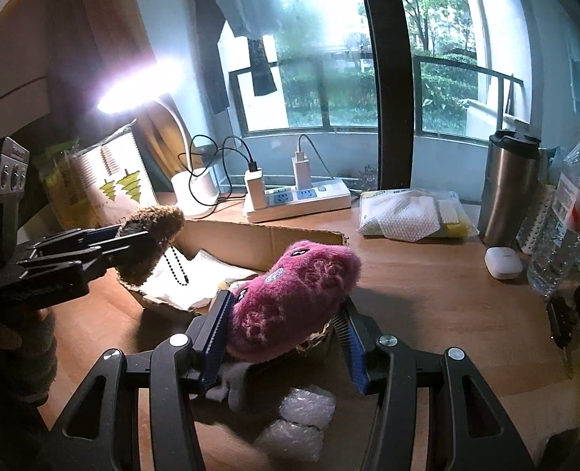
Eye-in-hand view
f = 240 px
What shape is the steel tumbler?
The tumbler is a tall, roughly cylindrical shape.

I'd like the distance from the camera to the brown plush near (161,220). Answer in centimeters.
16.5

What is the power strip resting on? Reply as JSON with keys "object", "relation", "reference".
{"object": "power strip", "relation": "on", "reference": "table"}

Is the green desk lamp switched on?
The lamp is white, and it's on.

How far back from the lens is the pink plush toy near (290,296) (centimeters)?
9.6

